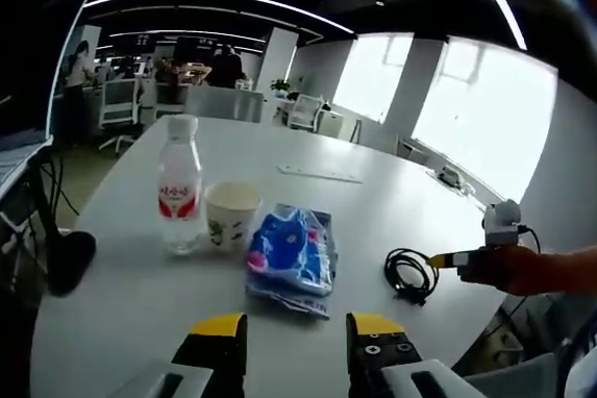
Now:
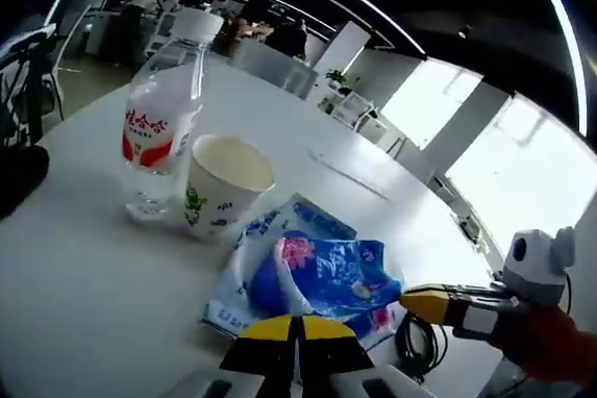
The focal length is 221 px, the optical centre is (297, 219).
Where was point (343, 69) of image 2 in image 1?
[284, 76]
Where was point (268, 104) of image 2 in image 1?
[231, 141]
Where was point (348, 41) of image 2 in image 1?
[279, 46]
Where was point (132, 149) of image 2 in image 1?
[170, 209]
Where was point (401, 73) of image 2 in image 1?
[339, 59]
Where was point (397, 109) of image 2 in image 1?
[347, 95]
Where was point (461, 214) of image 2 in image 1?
[437, 167]
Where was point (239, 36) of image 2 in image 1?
[180, 82]
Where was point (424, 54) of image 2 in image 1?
[353, 33]
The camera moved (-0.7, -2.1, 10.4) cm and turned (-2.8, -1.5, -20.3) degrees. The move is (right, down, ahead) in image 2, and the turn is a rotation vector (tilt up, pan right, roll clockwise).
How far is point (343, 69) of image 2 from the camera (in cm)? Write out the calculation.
Same point in image 1: (284, 76)
Lens distortion: too large to triangulate
Depth by eye ~ 493.3 cm
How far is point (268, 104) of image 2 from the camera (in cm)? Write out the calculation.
Same point in image 1: (231, 141)
Lens distortion: too large to triangulate
Depth by eye ~ 58.4 cm
